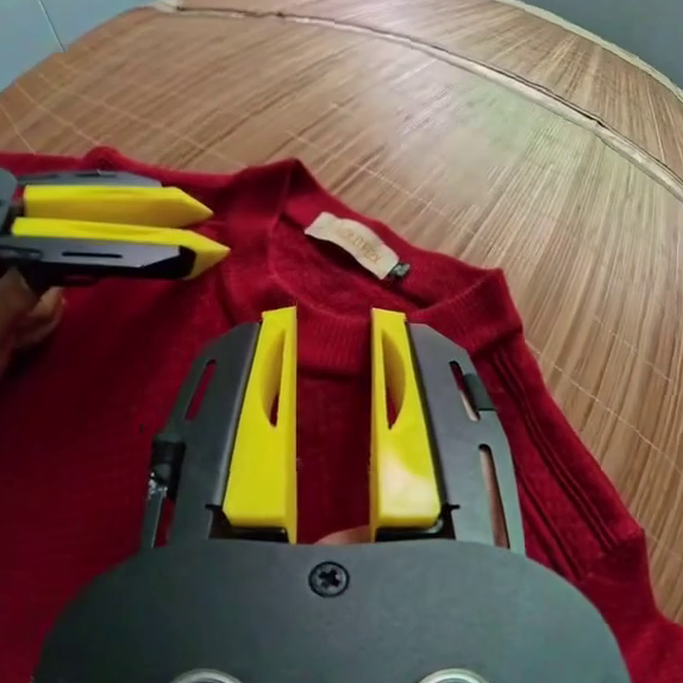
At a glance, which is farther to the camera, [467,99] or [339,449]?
[467,99]

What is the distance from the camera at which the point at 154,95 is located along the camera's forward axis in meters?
0.310

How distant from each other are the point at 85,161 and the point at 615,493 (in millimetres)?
515

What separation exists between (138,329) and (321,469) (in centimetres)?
14.0

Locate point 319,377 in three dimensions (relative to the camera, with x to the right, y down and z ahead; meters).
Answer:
(-0.012, 0.019, 0.177)

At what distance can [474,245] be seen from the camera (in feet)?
0.733

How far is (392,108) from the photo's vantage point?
28.4 cm

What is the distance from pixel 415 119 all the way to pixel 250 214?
0.197m

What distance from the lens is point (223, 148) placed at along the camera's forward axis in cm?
26.1

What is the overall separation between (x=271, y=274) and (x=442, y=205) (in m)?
0.141

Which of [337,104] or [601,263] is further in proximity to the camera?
[337,104]

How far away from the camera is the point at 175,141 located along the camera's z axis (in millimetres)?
268

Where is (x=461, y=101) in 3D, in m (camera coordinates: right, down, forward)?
(0.132, -0.261, 0.294)

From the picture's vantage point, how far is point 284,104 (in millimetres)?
287

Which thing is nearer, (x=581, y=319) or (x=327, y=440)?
(x=327, y=440)

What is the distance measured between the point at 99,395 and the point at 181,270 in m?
0.094

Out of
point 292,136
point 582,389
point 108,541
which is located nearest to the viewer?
point 108,541

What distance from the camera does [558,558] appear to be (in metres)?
0.132

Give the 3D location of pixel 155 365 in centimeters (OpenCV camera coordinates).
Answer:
(-11.0, 1.5, 17.8)

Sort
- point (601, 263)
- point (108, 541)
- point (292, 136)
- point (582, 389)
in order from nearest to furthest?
1. point (108, 541)
2. point (582, 389)
3. point (601, 263)
4. point (292, 136)

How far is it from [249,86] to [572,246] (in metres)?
0.373

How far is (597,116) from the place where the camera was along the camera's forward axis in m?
0.306

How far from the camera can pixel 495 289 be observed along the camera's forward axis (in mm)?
191
